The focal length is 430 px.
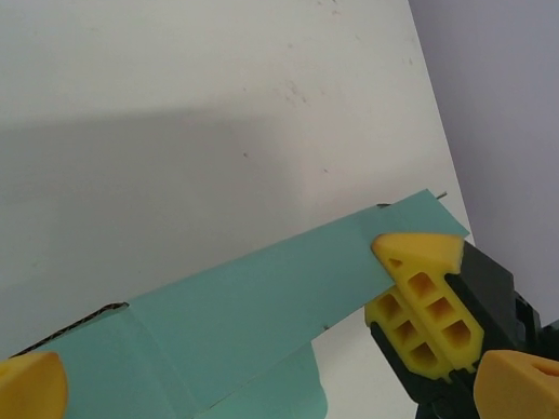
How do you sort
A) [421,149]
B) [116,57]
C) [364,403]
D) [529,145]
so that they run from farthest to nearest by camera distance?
[529,145], [421,149], [364,403], [116,57]

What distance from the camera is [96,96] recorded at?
243 mm

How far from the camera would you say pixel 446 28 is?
67.7 cm

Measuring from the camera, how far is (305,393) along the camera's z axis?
323 millimetres

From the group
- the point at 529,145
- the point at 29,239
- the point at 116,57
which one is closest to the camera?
the point at 29,239

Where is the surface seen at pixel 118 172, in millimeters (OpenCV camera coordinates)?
(-94, -22, 244)

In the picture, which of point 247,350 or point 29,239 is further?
point 29,239

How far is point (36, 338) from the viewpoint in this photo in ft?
0.642

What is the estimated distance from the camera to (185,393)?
0.111 m

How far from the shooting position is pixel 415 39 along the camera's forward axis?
2.117ft

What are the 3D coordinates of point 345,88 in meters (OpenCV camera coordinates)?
(0.071, -0.131, 0.461)

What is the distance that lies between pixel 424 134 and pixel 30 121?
0.509m

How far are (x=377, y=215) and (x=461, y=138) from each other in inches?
22.19

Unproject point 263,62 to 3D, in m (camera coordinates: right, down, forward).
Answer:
(-0.014, -0.126, 0.364)

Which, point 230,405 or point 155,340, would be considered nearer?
point 155,340

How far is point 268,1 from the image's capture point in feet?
1.269

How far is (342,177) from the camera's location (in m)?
0.422

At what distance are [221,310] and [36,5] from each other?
0.676 feet

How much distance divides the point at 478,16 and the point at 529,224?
0.323 metres

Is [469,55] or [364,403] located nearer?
[364,403]

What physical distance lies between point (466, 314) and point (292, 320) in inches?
2.61

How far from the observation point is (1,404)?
2.73 inches

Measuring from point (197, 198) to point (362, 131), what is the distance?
24.9 centimetres
